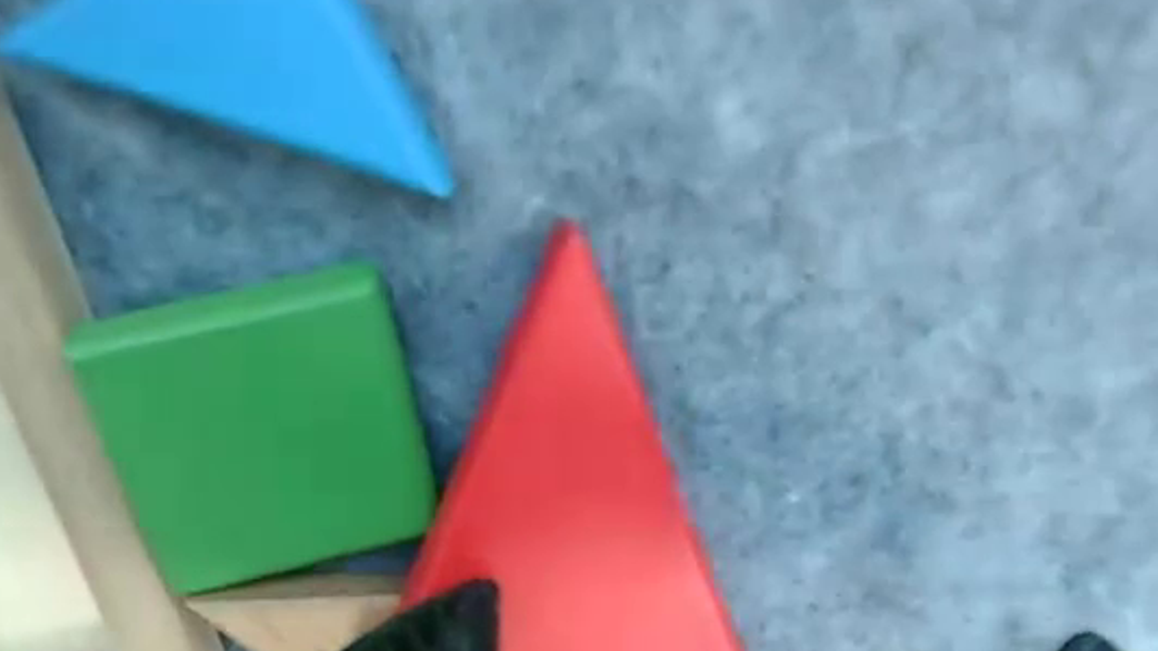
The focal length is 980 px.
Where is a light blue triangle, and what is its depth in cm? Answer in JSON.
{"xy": [242, 42], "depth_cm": 9.3}
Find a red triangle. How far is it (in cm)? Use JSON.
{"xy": [577, 532], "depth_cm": 12.0}
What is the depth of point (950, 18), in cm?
9.3
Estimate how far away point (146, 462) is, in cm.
11.3
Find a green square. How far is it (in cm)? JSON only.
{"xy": [251, 425], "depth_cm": 11.1}
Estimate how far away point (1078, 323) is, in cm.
10.7
